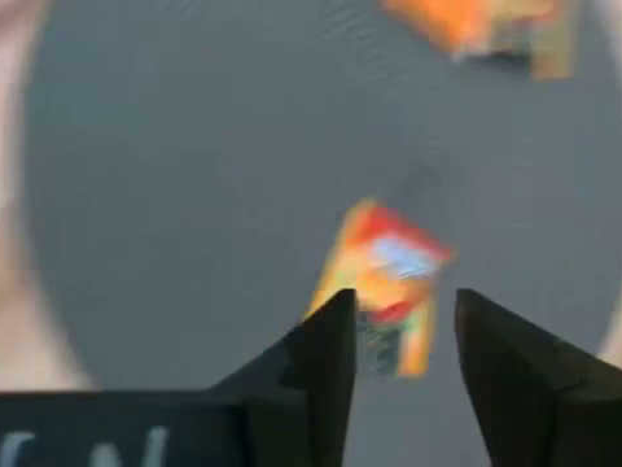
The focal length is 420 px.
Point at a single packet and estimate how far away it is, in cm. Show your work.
Location: (386, 280)
Endpoints: (364, 348), (410, 222)
Span in the image = √((410 - 364)² + (348 - 222)²) = 134 px
Real span ≈ 7.0 cm
Depth = focal length × real span / span in the image = 420 × 7.0 / 134 = 21.9 cm
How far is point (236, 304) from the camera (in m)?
0.191
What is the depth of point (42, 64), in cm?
15.6
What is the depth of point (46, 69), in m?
0.157
